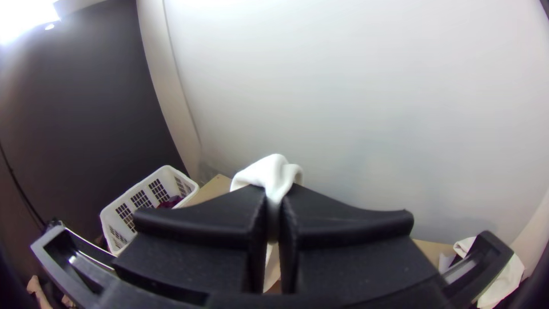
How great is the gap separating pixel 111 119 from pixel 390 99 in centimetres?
172.4

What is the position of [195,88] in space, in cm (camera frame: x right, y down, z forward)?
(-42.7, -22.9, 97.6)

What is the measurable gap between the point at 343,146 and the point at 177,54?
0.98m

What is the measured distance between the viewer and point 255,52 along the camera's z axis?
2.109ft

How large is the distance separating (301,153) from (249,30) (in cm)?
48.0

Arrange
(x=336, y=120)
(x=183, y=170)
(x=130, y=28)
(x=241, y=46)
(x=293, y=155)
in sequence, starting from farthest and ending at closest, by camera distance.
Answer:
1. (x=183, y=170)
2. (x=130, y=28)
3. (x=293, y=155)
4. (x=241, y=46)
5. (x=336, y=120)

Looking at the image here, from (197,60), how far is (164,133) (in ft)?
3.21

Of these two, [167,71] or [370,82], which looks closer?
[370,82]

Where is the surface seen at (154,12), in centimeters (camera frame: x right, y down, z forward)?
(-79.9, -79.0, 94.3)

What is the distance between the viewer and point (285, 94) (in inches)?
25.62

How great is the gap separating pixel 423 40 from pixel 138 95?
5.774 feet

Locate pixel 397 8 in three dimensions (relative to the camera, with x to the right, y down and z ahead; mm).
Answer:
(287, -289, 327)

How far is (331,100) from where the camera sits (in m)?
0.56

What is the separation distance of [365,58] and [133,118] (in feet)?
5.34

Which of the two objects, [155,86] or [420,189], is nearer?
[420,189]

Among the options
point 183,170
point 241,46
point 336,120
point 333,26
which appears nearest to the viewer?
point 333,26

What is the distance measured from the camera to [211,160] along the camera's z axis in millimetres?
1227

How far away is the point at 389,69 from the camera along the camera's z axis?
41.4 cm

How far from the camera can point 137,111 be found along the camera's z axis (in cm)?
131.6

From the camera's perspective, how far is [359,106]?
20.10 inches

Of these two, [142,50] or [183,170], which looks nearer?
[142,50]

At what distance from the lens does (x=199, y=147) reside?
1267mm

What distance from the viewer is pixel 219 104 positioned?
2.955ft
